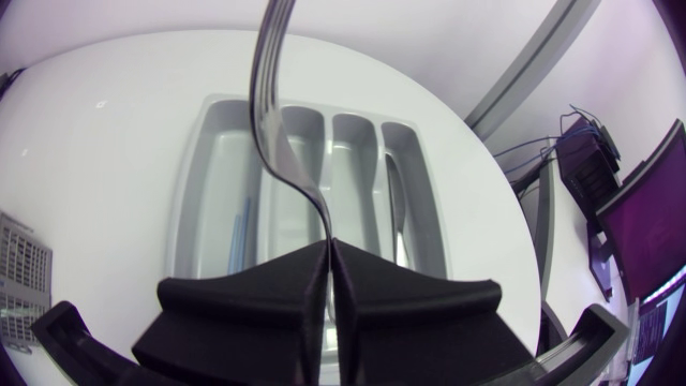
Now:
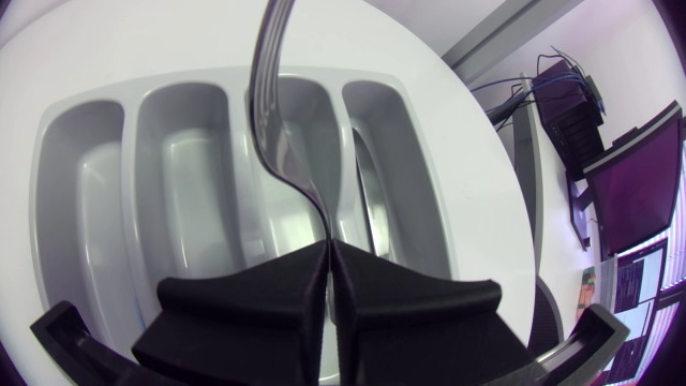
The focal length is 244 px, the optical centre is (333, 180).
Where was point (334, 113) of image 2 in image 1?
[376, 135]
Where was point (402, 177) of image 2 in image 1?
[414, 180]
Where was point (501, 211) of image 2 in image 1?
[502, 232]
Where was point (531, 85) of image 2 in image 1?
[554, 144]
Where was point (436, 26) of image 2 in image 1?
[468, 96]
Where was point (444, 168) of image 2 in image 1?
[451, 190]
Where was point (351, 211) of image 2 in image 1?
[380, 189]
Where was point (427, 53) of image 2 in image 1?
[450, 115]
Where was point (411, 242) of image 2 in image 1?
[417, 220]
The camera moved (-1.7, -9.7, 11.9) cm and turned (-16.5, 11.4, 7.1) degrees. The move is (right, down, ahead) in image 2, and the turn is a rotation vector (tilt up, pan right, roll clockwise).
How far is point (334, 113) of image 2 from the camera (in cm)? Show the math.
In image 1: (376, 135)
Lens distortion: small
With the camera's turn undone = (376, 135) rotated by (16.5, -11.4, -7.1) degrees = (318, 55)
Disparity in y = 55 - 113 = -58 px
Pixels from centre = 55 - 180 = -125 px
Depth = (focal length · move down - pixels from centre · move ahead) / disparity = (244 · (-9.7) - (-125) · 11.9) / (-58) = (-2366.8 - (-1487.5)) / (-58) = -879.3 / (-58) = 15.2 cm
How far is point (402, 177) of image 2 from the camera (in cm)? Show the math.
In image 1: (414, 180)
Lens distortion: small
With the camera's turn undone = (414, 180) rotated by (16.5, -11.4, -7.1) degrees = (360, 102)
Disparity in y = 102 - 177 = -75 px
Pixels from centre = 102 - 180 = -78 px
Depth = (focal length · move down - pixels from centre · move ahead) / disparity = (244 · (-9.7) - (-78) · 11.9) / (-75) = (-2366.8 - (-928.2)) / (-75) = -1438.6 / (-75) = 19.2 cm
